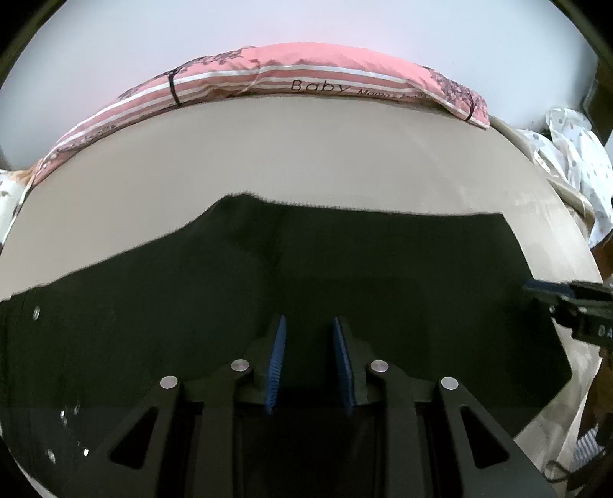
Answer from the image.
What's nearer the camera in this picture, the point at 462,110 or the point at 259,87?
point at 259,87
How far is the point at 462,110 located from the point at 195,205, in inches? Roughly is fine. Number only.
21
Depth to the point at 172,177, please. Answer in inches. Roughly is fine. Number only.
8
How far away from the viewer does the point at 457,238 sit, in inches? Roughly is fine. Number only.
7
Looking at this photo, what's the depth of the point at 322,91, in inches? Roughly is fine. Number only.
13
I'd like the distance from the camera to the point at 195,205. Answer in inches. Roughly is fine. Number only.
8
